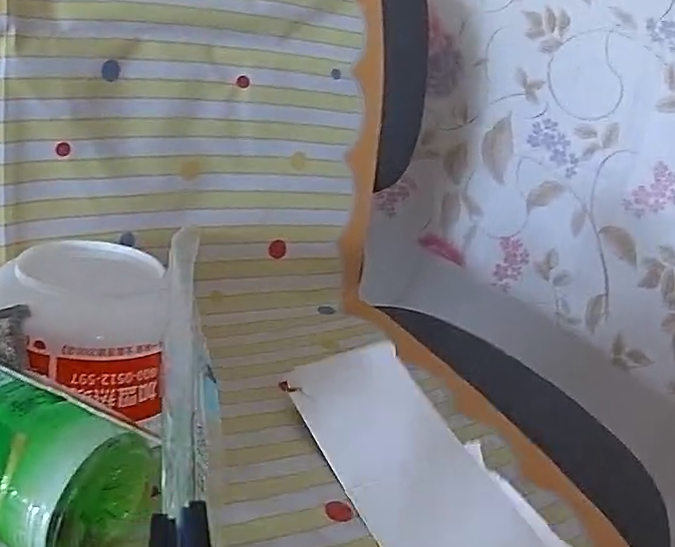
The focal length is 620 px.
Q1. When you look at this photo, can you tell me which of the two, the point at (213, 243) or the point at (381, 506), is positioned farther away from the camera that took it?
A1. the point at (213, 243)

Q2. Estimate the camera's range to the point at (483, 290). (Unit: centimeters)
A2. 79.8 cm

Q3. Let me know the depth of the point at (665, 261). (Unit: centimeters)
A3. 63.1 cm

Q4. Work out how much farther the point at (282, 347) lies from the camera than the point at (120, 333) does. (Unit: centimeters)
A4. 16.3 cm

Q5. Estimate the distance from the camera to the point at (639, 476). (Unit: centimeters)
A5. 39.7 cm

